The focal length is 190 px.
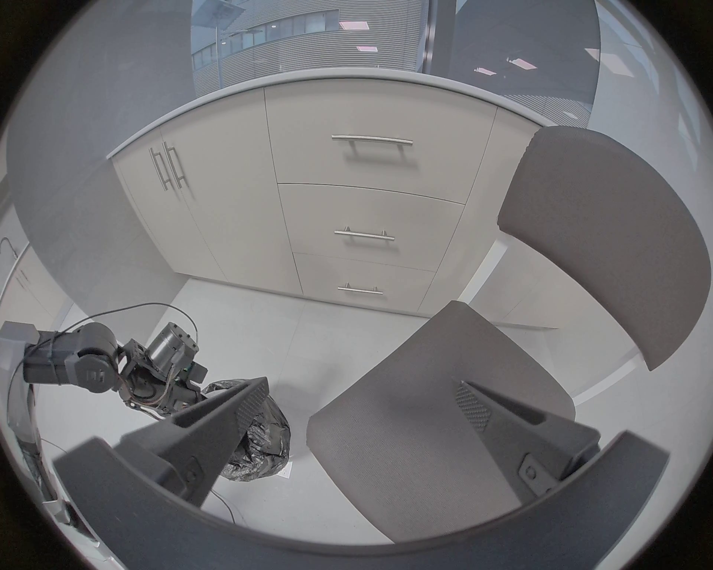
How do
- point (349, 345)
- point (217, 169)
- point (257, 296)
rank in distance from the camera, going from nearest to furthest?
point (217, 169) → point (349, 345) → point (257, 296)

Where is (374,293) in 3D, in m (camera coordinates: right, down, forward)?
(0.062, 0.029, 0.676)

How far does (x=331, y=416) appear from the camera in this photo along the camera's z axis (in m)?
0.219

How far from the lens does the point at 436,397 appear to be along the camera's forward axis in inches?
9.28

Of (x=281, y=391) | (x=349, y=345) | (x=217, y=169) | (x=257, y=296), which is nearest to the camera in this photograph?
(x=217, y=169)

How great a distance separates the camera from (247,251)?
614mm

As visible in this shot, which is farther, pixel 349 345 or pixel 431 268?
pixel 349 345

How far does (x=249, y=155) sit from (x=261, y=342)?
2.197ft

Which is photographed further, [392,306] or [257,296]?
[257,296]

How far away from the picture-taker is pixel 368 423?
21.3 centimetres

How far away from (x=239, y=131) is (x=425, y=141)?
0.402 meters

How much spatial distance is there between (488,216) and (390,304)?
1.450 ft

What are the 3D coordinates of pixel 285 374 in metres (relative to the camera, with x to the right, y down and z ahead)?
(-0.266, 0.334, 0.654)

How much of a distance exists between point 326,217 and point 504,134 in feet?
1.435

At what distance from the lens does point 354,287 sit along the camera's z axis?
0.668m

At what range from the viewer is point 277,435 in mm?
346

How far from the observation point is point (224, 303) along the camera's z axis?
2.761ft

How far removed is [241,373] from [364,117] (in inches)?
34.41

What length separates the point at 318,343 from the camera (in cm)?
74.9

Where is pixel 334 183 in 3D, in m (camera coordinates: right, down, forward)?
(-0.050, -0.229, 0.401)

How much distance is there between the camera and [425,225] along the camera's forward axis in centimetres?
44.2

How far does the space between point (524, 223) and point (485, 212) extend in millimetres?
192

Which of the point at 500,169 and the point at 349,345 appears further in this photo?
the point at 349,345
